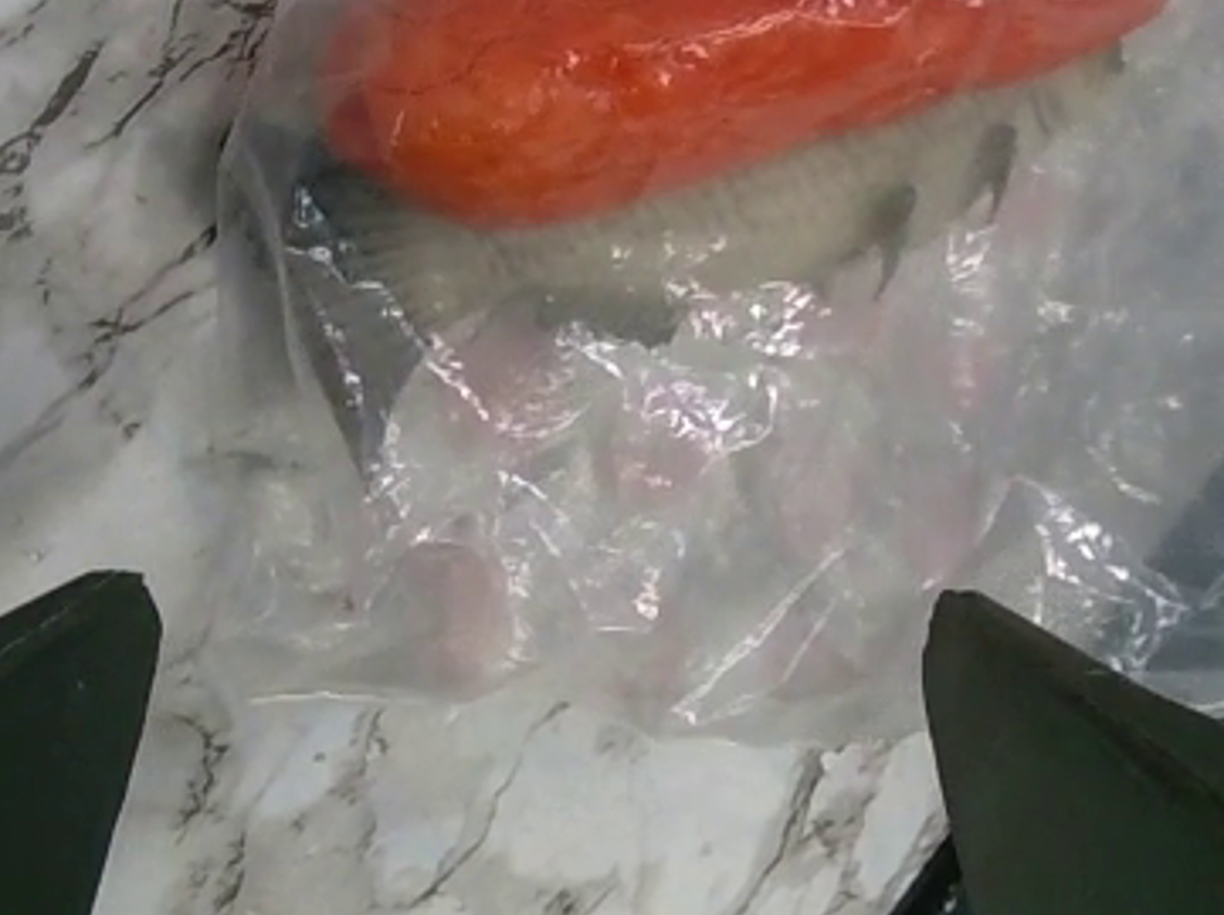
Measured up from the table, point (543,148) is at 1.5in.
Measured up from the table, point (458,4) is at 0.9in.
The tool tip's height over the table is 2.7in.
